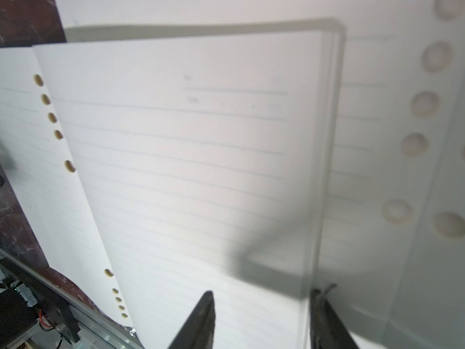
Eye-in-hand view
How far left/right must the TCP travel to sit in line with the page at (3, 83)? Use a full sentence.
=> With respect to the gripper tips, the lateral displacement of the page at (3, 83) is 16.3 centimeters left.
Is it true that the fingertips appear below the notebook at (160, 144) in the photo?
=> Yes.
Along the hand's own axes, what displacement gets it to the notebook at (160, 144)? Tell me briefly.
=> Shift 4.1 centimeters left, 5.6 centimeters up and 2.4 centimeters forward.
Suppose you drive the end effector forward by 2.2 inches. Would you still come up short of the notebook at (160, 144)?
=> No.
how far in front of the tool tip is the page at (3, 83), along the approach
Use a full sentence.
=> Looking down the gripper's axis, the fingertips are behind the page at (3, 83) by 8.8 centimeters.
